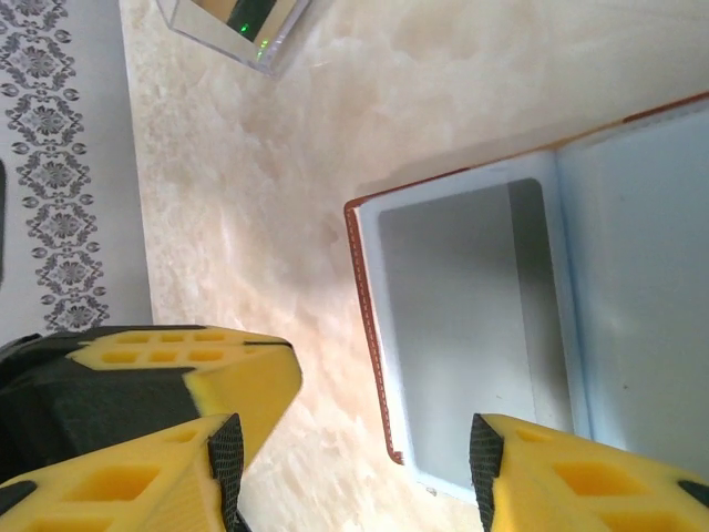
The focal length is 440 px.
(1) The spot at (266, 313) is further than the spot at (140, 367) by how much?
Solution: 136 mm.
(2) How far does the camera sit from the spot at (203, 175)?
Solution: 304 mm.
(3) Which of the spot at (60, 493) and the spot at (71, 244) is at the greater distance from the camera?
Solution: The spot at (71, 244).
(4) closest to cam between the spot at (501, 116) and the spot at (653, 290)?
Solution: The spot at (653, 290).
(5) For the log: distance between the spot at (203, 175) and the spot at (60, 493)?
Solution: 270 mm.
